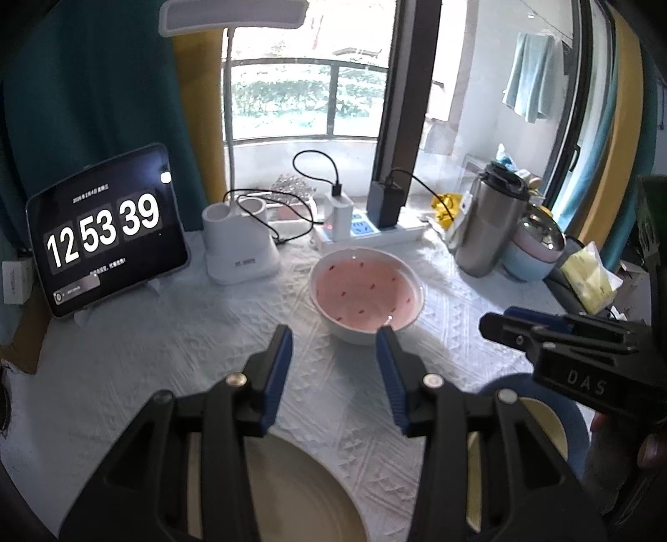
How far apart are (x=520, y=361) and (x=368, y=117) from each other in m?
1.95

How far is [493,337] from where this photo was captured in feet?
0.45

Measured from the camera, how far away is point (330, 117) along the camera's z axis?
1.65 m

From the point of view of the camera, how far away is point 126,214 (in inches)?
9.69

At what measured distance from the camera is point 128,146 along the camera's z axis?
0.758ft

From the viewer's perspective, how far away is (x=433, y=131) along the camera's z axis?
177.2cm

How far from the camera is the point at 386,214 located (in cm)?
37.5

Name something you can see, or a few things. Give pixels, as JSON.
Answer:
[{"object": "cream plate", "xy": [292, 492]}]

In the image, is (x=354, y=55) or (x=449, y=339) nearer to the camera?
(x=449, y=339)

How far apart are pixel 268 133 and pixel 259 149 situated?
0.482 feet

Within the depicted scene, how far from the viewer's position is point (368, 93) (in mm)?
1568

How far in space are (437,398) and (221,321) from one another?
0.836 feet

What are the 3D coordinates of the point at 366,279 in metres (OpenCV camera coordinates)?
(0.042, 0.013, 0.308)

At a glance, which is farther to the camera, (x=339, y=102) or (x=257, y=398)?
(x=339, y=102)

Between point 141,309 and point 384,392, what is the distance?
30.1 cm

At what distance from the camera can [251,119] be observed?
4.963 ft

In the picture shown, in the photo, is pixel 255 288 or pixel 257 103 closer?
pixel 255 288

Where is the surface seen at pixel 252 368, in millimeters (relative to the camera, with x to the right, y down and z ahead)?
(-29, 37, 87)
